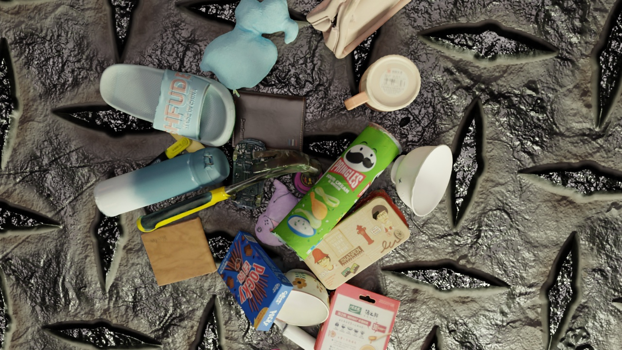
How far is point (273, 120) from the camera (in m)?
0.734
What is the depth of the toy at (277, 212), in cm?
75.5
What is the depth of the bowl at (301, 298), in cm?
75.0
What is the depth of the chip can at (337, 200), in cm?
70.1
